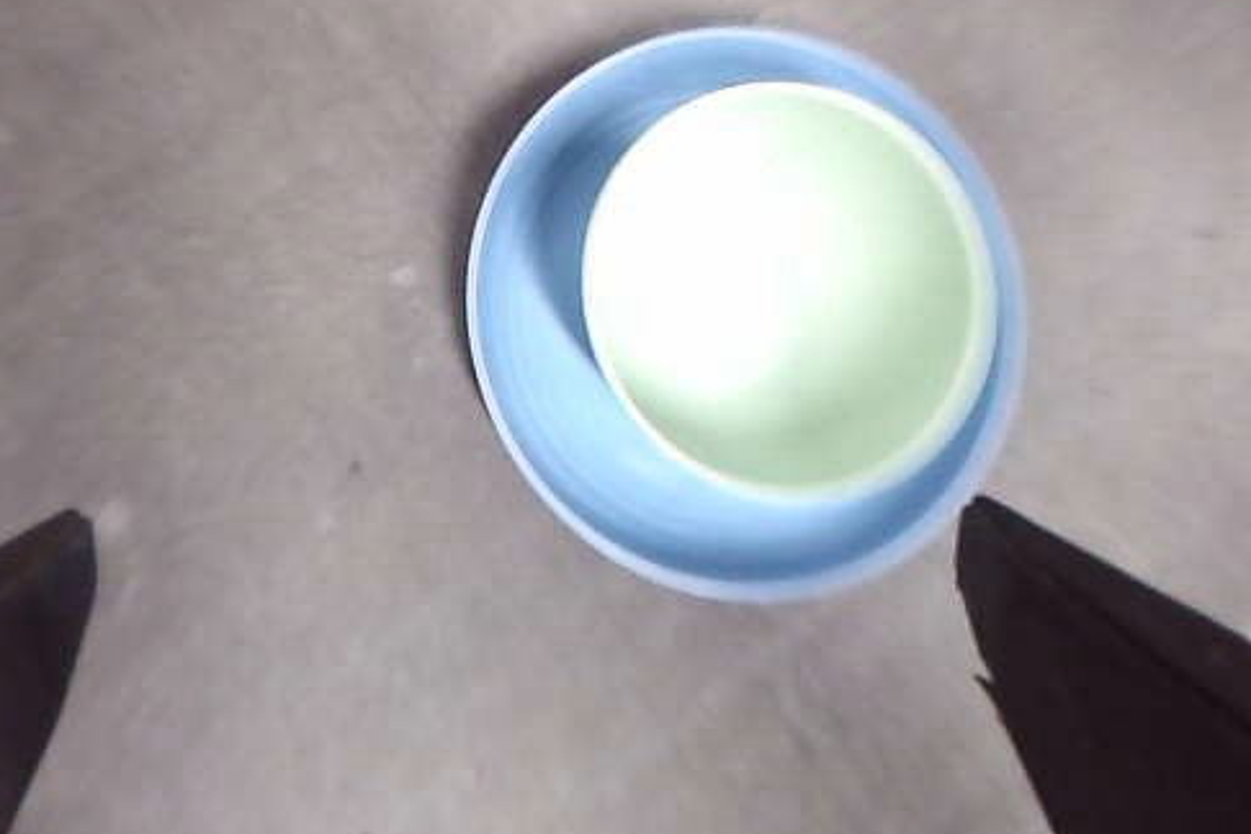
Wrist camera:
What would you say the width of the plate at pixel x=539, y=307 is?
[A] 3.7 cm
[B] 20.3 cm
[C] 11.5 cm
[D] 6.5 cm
B
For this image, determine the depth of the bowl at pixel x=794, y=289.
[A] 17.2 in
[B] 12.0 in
A
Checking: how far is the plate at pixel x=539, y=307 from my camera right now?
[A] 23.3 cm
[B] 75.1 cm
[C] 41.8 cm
C
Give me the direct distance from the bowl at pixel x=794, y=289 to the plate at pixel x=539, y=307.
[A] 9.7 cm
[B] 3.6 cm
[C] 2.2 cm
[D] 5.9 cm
A
